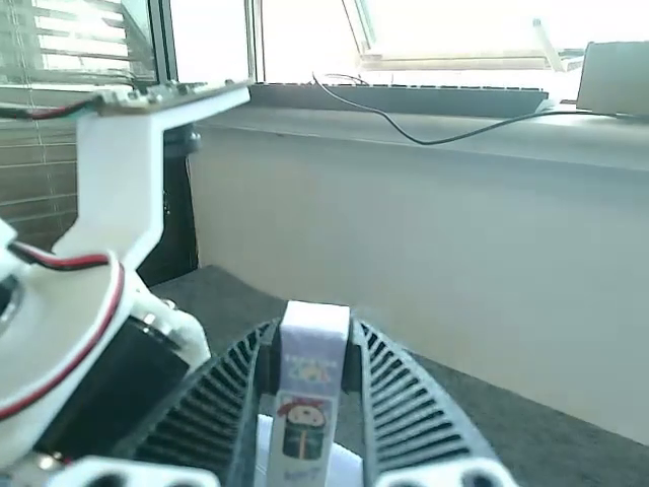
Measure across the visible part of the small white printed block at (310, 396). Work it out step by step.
Actual size ~ 1.6 cm
Edge pixels: (276, 392), (337, 400)
Size in the image = sqrt((337 - 276)**2 + (400 - 392)**2) = 62 px
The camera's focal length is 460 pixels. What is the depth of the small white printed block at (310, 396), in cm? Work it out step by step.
Distance = focal length * actual size / size in the image = 460 * 1.6 / 62 = 11.9 cm
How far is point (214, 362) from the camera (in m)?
0.103
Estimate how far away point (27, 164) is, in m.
0.526
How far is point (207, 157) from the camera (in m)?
0.648
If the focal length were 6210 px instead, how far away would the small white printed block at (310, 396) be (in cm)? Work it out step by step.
Distance = focal length * actual size / size in the image = 6210 * 1.6 / 62 = 160.3 cm
